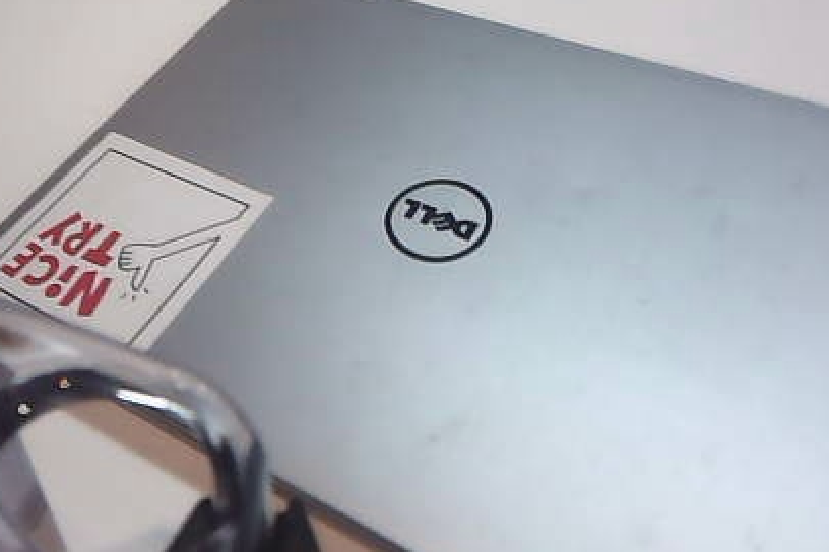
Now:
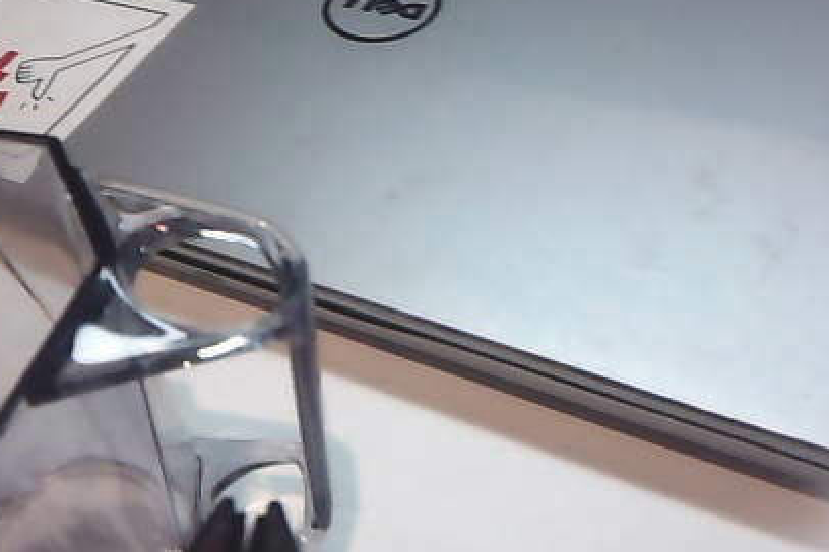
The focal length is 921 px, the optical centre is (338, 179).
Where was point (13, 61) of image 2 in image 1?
[116, 244]
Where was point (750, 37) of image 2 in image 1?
[765, 300]
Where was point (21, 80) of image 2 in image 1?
[122, 266]
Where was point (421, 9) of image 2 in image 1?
[472, 228]
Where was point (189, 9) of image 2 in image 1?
[269, 201]
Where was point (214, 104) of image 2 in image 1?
[286, 314]
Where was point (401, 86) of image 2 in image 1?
[449, 315]
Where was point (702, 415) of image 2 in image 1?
out of view
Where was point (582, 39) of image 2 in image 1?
[613, 282]
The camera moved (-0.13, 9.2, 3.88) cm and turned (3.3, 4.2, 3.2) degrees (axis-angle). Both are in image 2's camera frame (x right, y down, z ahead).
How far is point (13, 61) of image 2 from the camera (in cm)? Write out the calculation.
Match in image 1: (116, 244)
Lens distortion: small
Without the rotation = (116, 244) rotated by (-3.3, -4.2, -3.2) degrees = (47, 314)
Parallax in y = 314 - 61 = 253 px
Pixels from centre = 314 - 179 = 135 px
Depth = (focal length * move down - pixels from centre * move ahead) / parallax = (921 * 9.2 - 135 * 3.88) / 253 = (8473.2 - 523.8) / 253 = 7949.4 / 253 = 31.4 cm
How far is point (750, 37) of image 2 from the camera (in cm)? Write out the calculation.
Match in image 1: (765, 300)
Lens distortion: small
Without the rotation = (765, 300) rotated by (-3.3, -4.2, -3.2) degrees = (696, 328)
Parallax in y = 328 - 37 = 291 px
Pixels from centre = 328 - 179 = 149 px
Depth = (focal length * move down - pixels from centre * move ahead) / parallax = (921 * 9.2 - 149 * 3.88) / 291 = (8473.2 - 578.12) / 291 = 7895.08 / 291 = 27.1 cm
